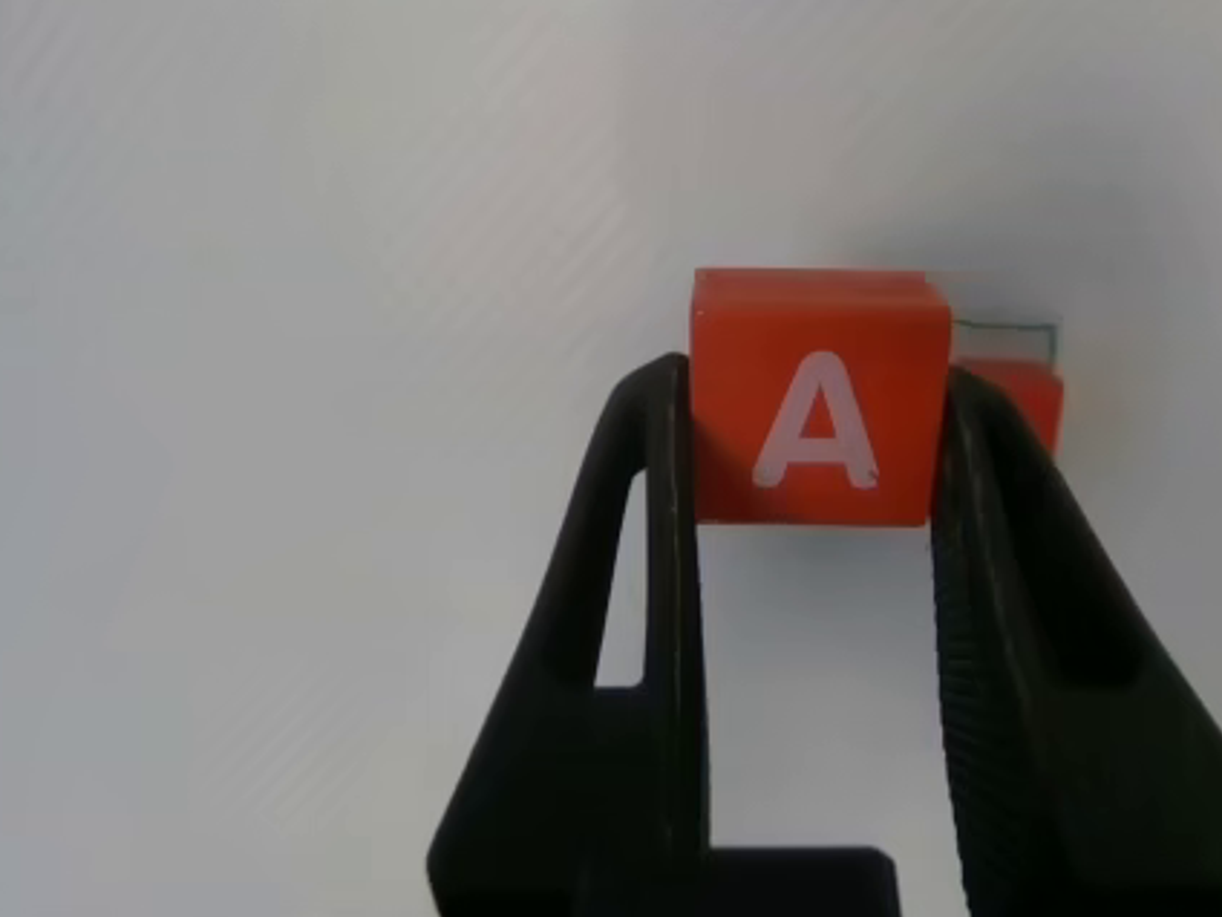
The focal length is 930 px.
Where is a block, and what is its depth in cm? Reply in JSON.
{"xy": [819, 344], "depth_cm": 10.6}
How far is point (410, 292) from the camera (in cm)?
20.3
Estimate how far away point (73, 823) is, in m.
0.258
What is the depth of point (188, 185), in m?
0.197
